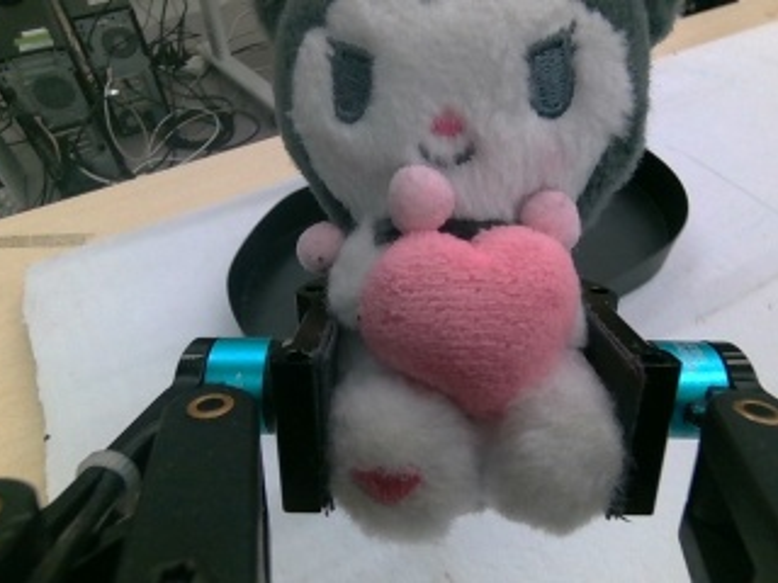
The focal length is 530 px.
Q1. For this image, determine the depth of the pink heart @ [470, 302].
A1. 7.5 cm.

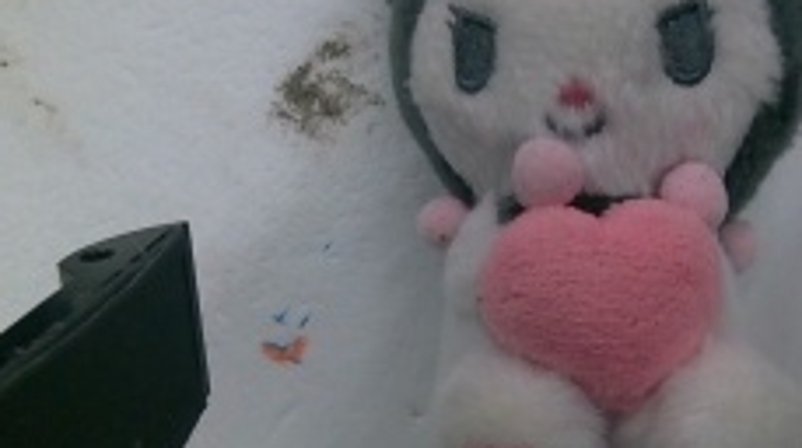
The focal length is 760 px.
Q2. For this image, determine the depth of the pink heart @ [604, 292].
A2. 8.8 cm.

